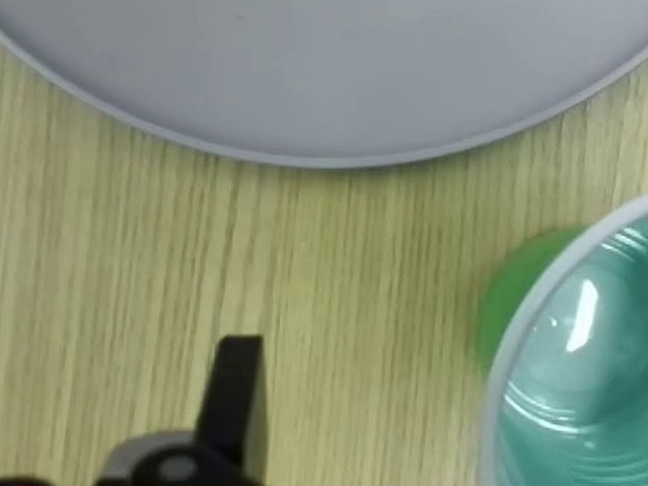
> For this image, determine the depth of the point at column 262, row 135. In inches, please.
The camera depth at the point at column 262, row 135 is 10.5 inches.
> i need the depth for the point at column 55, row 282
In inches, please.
From the viewpoint of this photo, the point at column 55, row 282 is 10.7 inches away.
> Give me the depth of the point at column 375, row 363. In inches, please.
Measured from the camera, the point at column 375, row 363 is 10.8 inches away.
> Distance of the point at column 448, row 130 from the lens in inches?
The depth of the point at column 448, row 130 is 10.5 inches.
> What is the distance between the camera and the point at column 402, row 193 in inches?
Seen from the camera, the point at column 402, row 193 lies at a depth of 10.7 inches.
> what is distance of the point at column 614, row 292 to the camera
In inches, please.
Relative to the camera, the point at column 614, row 292 sits at a depth of 10.7 inches.
